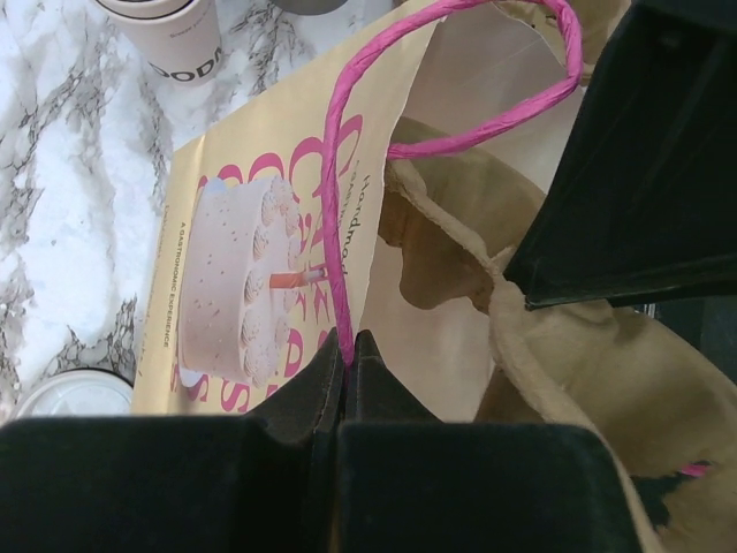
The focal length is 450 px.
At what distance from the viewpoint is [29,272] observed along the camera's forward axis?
374 mm

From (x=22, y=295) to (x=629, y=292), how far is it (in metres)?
0.441

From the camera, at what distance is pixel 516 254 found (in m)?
0.135

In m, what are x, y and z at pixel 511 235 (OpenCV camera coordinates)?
(0.054, -0.018, 0.174)

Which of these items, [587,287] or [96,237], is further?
[96,237]

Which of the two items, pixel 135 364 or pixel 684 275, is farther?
pixel 135 364

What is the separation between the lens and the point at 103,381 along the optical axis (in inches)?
13.83

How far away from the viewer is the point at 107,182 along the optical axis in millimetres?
389

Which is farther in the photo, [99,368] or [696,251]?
[99,368]

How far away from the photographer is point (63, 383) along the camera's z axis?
1.127ft

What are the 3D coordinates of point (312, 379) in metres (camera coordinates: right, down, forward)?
(-0.013, 0.021, 0.098)

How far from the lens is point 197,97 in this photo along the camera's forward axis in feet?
1.332

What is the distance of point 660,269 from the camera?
0.323ft

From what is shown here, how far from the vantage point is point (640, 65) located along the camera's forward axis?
0.099 metres

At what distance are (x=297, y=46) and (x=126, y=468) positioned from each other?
0.459 meters

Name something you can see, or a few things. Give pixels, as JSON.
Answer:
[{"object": "paper bag", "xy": [248, 207]}]

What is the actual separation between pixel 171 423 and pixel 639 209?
0.107m
